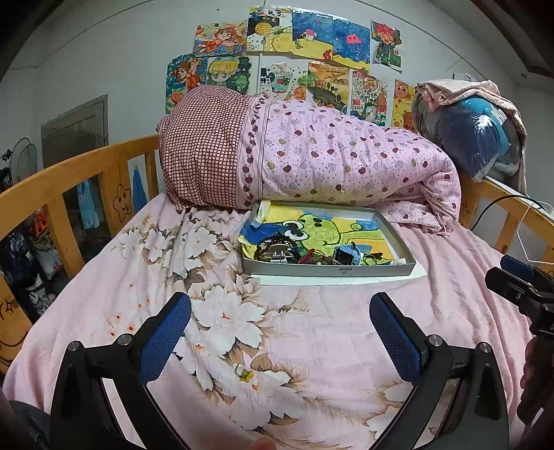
Q: Who is nearer to the camera, the shallow grey rectangular tray at (329, 269) or the spot at pixel (206, 172)?
A: the shallow grey rectangular tray at (329, 269)
Q: The spot at pixel (228, 114) is it farther from camera than the spot at pixel (241, 376)? (Y/N)
A: Y
Q: Report the point-to-point distance between the shallow grey rectangular tray at (329, 269) and the spot at pixel (206, 172). Give it in centimetres.
A: 37.6 cm
Q: Camera distance of the spot at pixel (373, 344)? Give it in centimetres.
A: 24.8 cm
Q: What depth does the camera see the spot at pixel (273, 186) at? Give it in centimetres.
A: 51.2 cm
Q: What distance separates the spot at pixel (396, 383) from the camera? Give it in centimetres.
A: 18.6 cm
Q: 11 cm: is the spot at pixel (363, 366) farther than that from the camera? (Y/N)
A: Y
